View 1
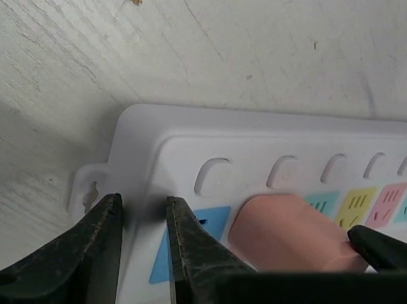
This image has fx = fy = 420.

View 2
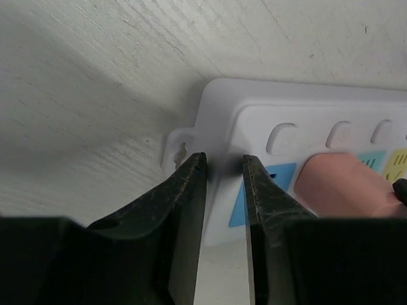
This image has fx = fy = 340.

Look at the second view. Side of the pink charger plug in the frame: right.
